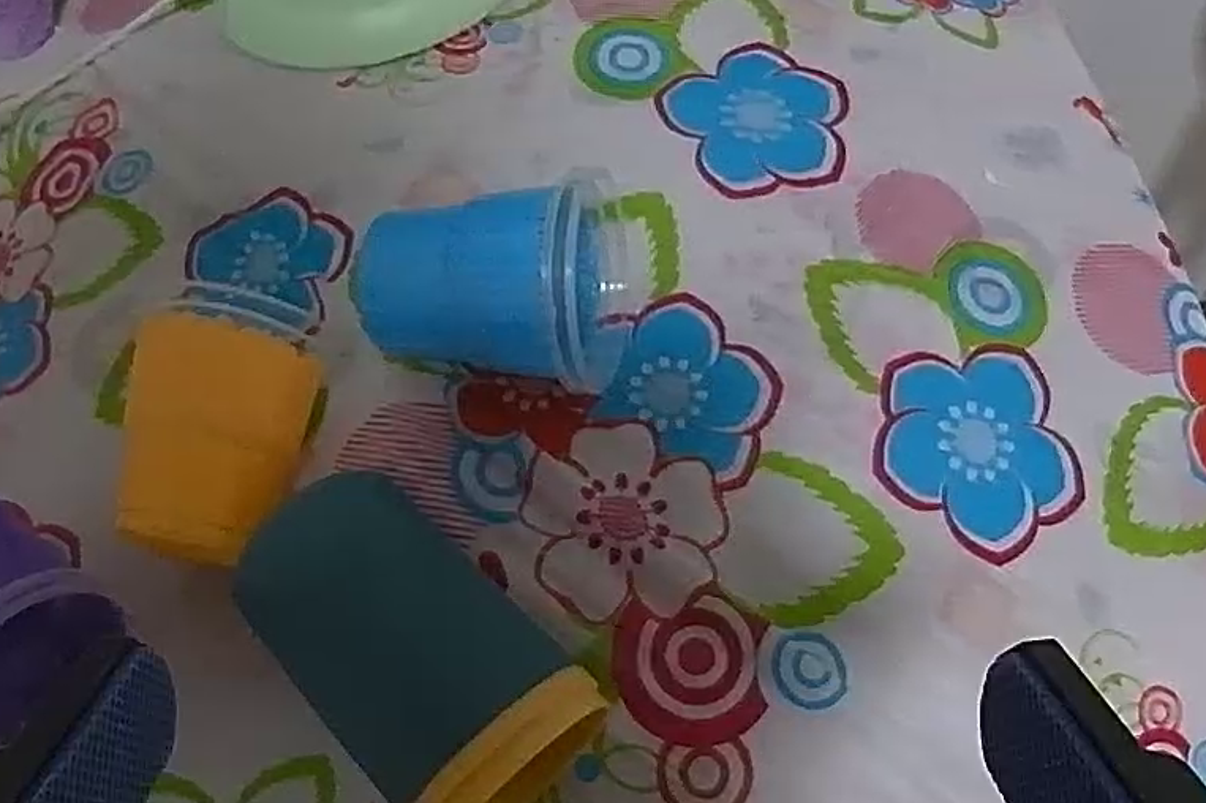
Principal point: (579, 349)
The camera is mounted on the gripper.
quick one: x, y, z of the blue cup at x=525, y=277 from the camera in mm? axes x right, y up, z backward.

(-16, 29, -305)

